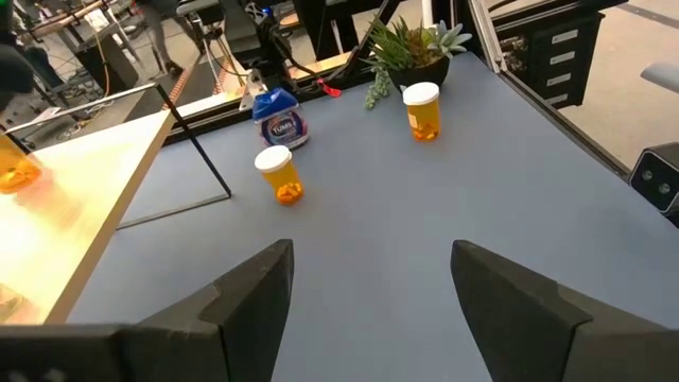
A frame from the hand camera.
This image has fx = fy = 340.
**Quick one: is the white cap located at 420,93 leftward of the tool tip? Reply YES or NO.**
NO.

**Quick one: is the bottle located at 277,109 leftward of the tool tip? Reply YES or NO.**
YES.

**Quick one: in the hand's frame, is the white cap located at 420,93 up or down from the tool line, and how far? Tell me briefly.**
Just 2.6 centimetres up.

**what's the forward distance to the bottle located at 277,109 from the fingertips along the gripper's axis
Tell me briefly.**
Close to 41.6 centimetres.

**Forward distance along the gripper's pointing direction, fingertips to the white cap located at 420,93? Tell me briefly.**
Estimated 35.9 centimetres.

